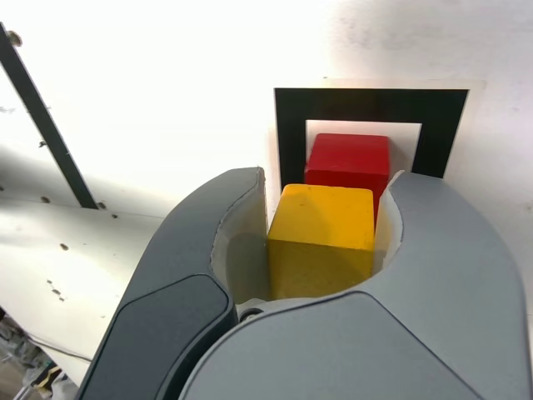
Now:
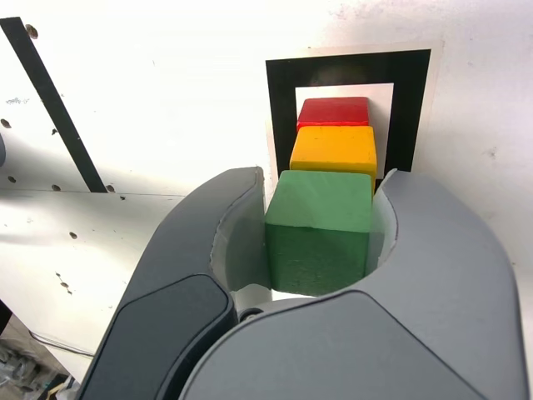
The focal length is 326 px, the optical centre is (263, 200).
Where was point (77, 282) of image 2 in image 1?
[69, 290]
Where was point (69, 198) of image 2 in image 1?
[59, 211]
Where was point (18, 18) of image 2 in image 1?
[1, 24]
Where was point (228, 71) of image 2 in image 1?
[231, 96]
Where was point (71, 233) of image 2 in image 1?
[62, 245]
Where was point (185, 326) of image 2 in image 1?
on the gripper
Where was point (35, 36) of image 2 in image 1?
[19, 43]
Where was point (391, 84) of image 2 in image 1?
[419, 124]
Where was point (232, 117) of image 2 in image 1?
[234, 146]
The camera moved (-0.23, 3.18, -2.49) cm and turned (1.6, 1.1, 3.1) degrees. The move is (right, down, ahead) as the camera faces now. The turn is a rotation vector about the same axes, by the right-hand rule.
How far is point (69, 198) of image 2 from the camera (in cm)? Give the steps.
Same point in image 1: (59, 211)
Lens distortion: small
Corrected for the turn = (59, 211) rotated by (-1.6, -1.1, -3.1) degrees = (51, 232)
Disparity in y = 232 − 198 = 34 px
Pixels from centre = 232 − 200 = 32 px
Depth = (focal length × move down − pixels from centre × move ahead) / disparity = (326 × 3.18 − 32 × (-2.49)) / 34 = (1036.68 − (-79.68)) / 34 = 1116.36 / 34 = 32.8 cm
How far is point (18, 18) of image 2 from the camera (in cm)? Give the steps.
Same point in image 1: (1, 24)
Lens distortion: small
Corrected for the turn = (1, 24) rotated by (-1.6, -1.1, -3.1) degrees = (-15, 47)
Disparity in x = -15 − 18 = -33 px
Pixels from centre = -15 − 263 = -278 px
Depth = (focal length × move right − pixels from centre × move ahead) / disparity = (326 × (-0.23) − (-278) × (-2.49)) / (-33) = (-74.98 − 692.22) / (-33) = -767.2 / (-33) = 23.2 cm
